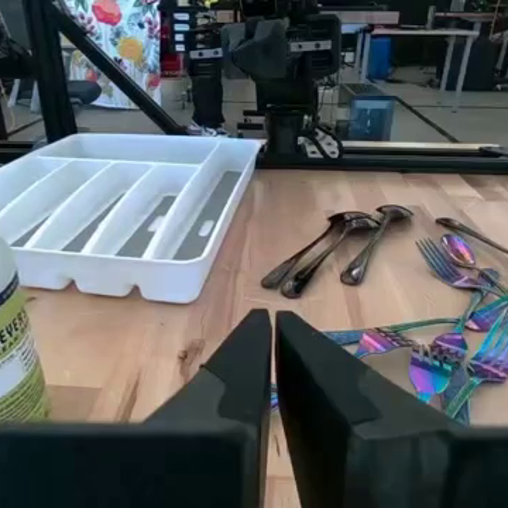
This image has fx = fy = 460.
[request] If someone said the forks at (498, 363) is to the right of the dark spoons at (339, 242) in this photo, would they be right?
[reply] yes
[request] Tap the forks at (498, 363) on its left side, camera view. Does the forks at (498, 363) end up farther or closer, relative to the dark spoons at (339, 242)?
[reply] farther
